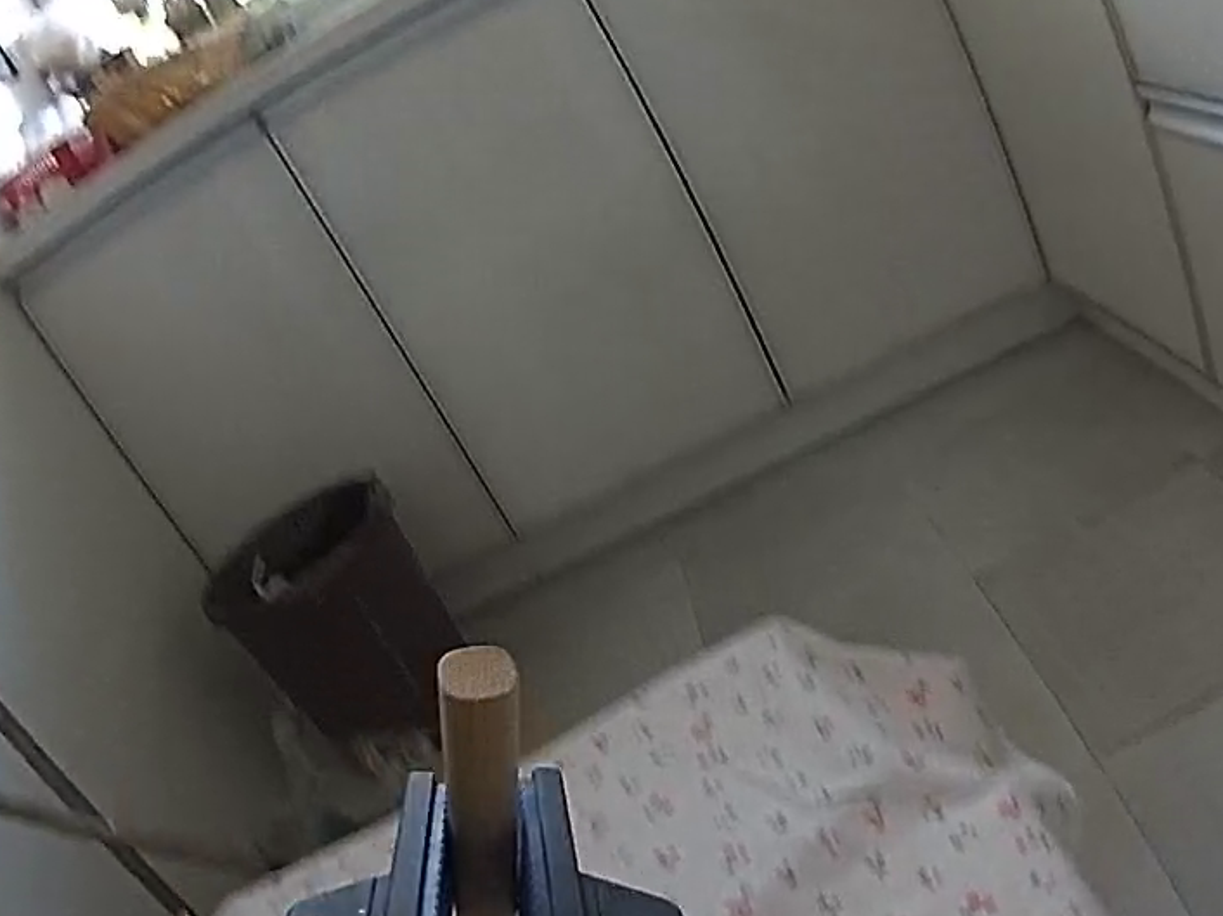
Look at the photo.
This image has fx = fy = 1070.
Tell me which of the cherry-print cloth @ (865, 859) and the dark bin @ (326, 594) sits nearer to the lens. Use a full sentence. For the cherry-print cloth @ (865, 859) versus the dark bin @ (326, 594), closer to the camera is the cherry-print cloth.
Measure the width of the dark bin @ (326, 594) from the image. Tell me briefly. The real width of the dark bin @ (326, 594) is roughly 8.6in.
